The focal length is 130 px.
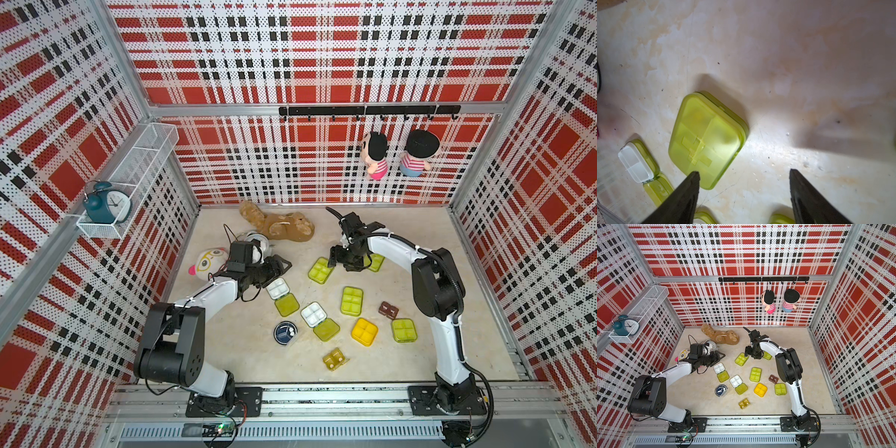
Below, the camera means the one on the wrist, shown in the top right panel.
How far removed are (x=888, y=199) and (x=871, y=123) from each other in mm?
61

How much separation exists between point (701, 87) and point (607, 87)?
0.190 metres

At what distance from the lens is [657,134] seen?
185 mm

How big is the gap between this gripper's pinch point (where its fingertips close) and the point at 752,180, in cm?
5.4

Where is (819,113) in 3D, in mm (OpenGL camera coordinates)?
(56, -1, -99)

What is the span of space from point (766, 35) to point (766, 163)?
0.359 ft

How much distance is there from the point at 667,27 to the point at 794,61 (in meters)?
0.126

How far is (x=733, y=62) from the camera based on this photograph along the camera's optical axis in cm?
11.0

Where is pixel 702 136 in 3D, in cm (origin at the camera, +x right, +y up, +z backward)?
(-4.2, -2.2, -11.9)

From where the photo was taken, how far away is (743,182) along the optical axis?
150mm

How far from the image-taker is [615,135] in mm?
239

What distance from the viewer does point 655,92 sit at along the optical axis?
0.517 feet

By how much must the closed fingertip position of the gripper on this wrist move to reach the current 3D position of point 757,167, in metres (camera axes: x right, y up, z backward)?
(0.014, -0.006, -0.040)

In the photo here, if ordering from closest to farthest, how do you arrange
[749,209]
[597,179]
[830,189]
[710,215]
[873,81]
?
1. [873,81]
2. [830,189]
3. [749,209]
4. [710,215]
5. [597,179]

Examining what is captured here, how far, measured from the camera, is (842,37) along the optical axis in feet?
0.264

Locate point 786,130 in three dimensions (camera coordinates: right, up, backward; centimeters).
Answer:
(3.5, -1.6, -11.2)

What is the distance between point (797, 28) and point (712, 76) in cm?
7.8

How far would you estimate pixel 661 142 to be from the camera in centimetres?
18.8

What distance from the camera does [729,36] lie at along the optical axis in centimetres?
10.4

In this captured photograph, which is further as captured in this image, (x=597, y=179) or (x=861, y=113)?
(x=597, y=179)

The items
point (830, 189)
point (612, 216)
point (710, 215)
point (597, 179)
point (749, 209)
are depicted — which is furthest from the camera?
point (612, 216)

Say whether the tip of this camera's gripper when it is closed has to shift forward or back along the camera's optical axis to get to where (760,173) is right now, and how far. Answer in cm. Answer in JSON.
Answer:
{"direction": "forward", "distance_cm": 4.1}

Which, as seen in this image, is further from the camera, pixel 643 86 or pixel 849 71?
pixel 643 86

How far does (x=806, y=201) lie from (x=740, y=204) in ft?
0.378

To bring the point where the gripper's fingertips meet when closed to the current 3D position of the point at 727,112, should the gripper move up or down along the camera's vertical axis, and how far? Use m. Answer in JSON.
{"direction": "up", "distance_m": 0.049}

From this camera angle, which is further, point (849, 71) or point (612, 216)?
point (612, 216)

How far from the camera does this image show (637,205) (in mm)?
311
